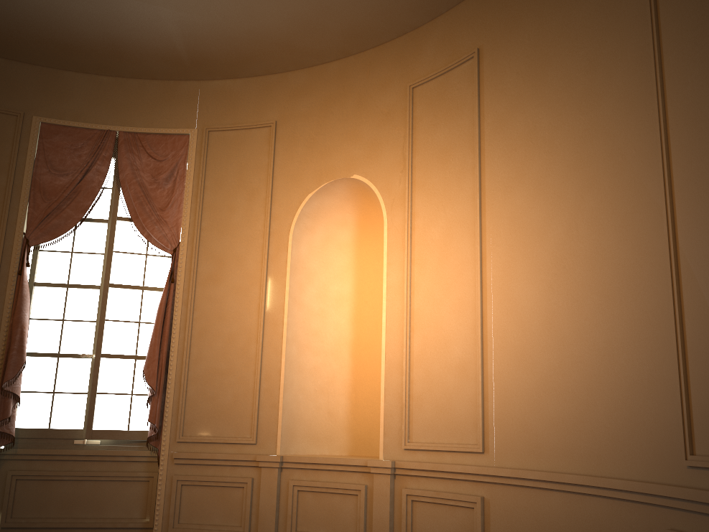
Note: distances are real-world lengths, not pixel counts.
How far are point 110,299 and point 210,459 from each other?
170 centimetres

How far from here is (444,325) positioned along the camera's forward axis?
14.3 feet

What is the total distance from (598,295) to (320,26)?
326cm

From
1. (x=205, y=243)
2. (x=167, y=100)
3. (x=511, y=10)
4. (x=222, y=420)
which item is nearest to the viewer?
(x=511, y=10)

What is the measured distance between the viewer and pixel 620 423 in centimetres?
298

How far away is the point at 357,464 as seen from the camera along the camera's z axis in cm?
458

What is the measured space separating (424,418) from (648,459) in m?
1.78

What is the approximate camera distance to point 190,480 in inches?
203

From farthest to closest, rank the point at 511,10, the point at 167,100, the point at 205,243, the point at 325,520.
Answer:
the point at 167,100, the point at 205,243, the point at 325,520, the point at 511,10

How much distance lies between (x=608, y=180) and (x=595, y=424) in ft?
4.14

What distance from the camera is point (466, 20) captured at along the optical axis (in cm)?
478

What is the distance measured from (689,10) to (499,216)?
1.67 metres

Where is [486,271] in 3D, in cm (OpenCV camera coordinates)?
(87, 4, 415)

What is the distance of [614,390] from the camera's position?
3.05 meters

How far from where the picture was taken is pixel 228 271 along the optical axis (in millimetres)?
5563

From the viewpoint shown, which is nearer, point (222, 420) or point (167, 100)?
point (222, 420)

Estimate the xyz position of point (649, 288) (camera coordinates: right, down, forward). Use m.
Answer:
(1.36, 0.10, 2.88)

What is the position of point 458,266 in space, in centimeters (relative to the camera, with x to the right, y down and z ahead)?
(72, 1, 437)

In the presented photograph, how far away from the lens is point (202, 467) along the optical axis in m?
5.17

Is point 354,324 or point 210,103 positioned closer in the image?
point 354,324

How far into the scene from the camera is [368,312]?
5.43 m

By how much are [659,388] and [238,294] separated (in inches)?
142

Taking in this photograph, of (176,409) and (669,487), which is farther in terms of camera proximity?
(176,409)
